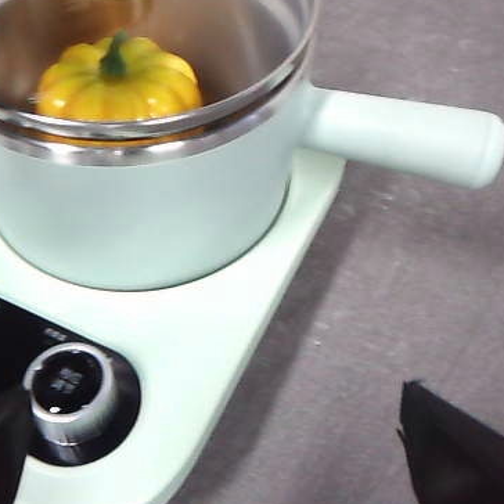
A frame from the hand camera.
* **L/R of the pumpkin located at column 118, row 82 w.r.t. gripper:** left
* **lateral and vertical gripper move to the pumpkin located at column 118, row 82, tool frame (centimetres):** 4.5 left / 4.2 up
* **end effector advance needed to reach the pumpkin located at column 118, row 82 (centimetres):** 19.4
